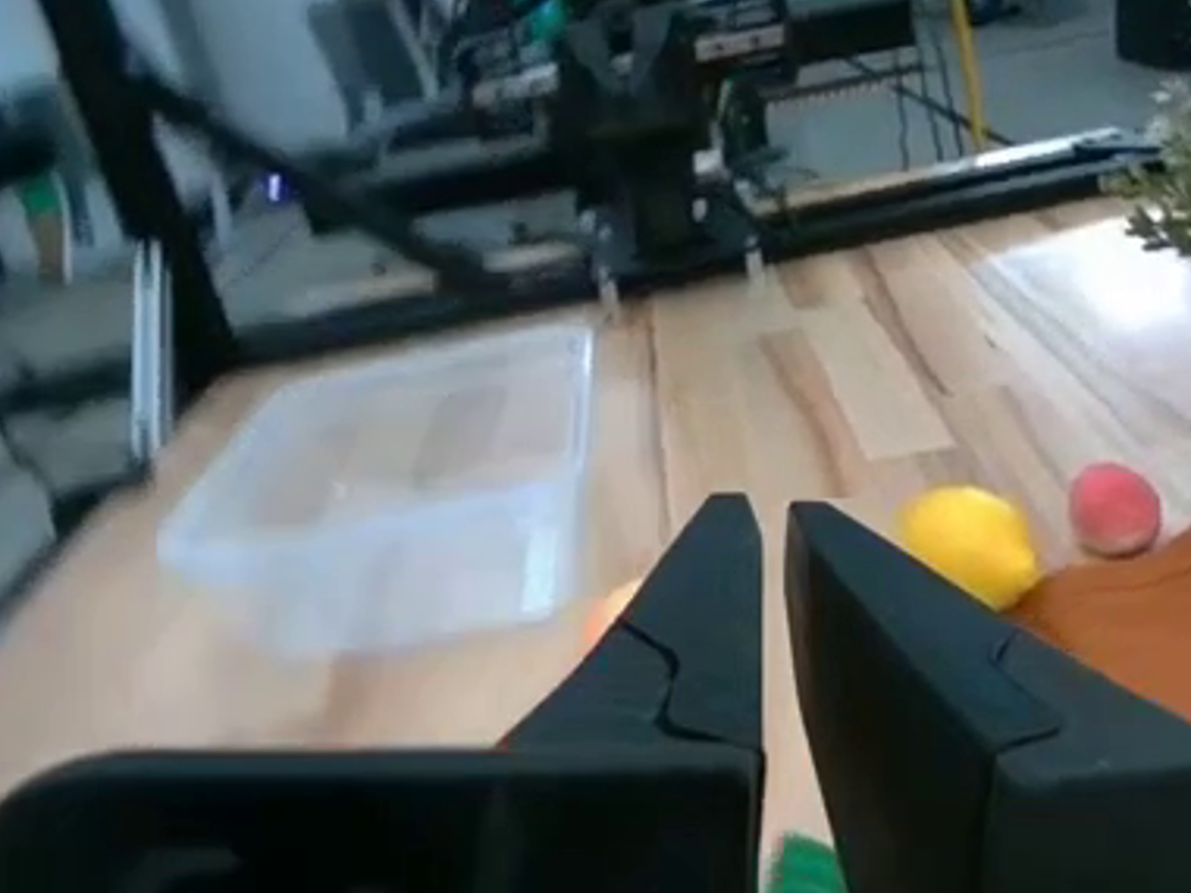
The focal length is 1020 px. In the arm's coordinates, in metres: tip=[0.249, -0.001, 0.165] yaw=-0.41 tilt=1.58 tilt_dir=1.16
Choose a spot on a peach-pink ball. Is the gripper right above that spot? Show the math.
Peach-pink ball: pixel (1114, 499)
Spot straight below the gripper: below the image
Gap right in the image ≈ 0.127 m
Gap up in the image ≈ 0.234 m
Image right, in the arm's axes = (cos(yaw), sin(yaw)) = (cos(-0.41), sin(-0.41)) = (0.917, -0.399)
Image up, in the arm's axes = (-sin(yaw), cos(yaw)) = (0.399, 0.917)
Move = gap right × image right + gap up × image up = 0.127 × (0.917, -0.399) + 0.234 × (0.399, 0.917) = (0.210, 0.164) m
Goal = tip + move = (0.249, -0.001) + (0.210, 0.164) = (0.459, 0.163) m
Length of the move = √(0.210² + 0.164²) = 0.266 m
Lined up (within 0.02 m)? 0.266 ≥ 0.02, so no
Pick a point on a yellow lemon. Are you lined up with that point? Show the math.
Yellow lemon: pixel (966, 543)
Spot straight below the gripper: below the image
Gap right in the image ≈ 0.066 m
Gap up in the image ≈ 0.203 m
Image right, in the arm's axes = (cos(yaw), sin(yaw)) = (cos(-0.41), sin(-0.41)) = (0.917, -0.399)
Image up, in the arm's axes = (-sin(yaw), cos(yaw)) = (0.399, 0.917)
Move = gap right × image right + gap up × image up = 0.066 × (0.917, -0.399) + 0.203 × (0.399, 0.917) = (0.142, 0.160) m
Goal = tip + move = (0.249, -0.001) + (0.142, 0.160) = (0.391, 0.159) m
Length of the move = √(0.142² + 0.160²) = 0.214 m
Lined up (within 0.02 m)? 0.214 ≥ 0.02, so no
